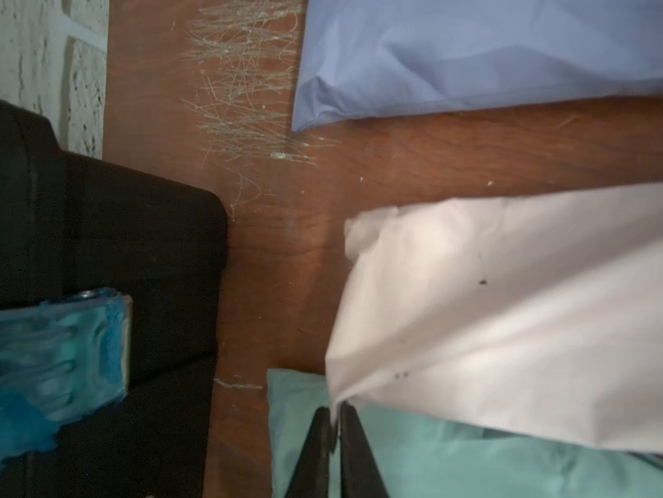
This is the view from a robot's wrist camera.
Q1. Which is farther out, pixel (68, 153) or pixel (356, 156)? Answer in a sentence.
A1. When pixel (68, 153) and pixel (356, 156) are compared by camera distance, the farther is pixel (356, 156).

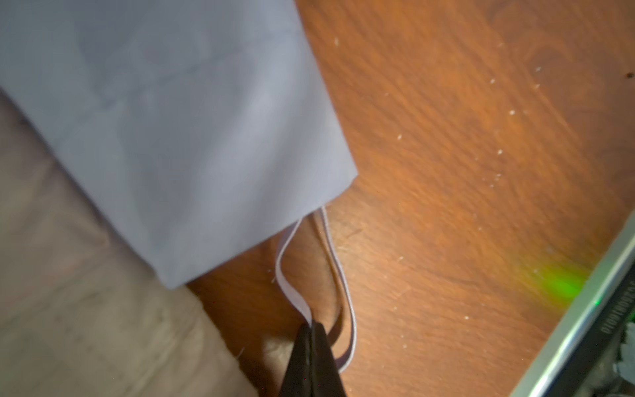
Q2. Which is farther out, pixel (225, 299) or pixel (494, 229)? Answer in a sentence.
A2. When pixel (225, 299) and pixel (494, 229) are compared by camera distance, the farther is pixel (494, 229).

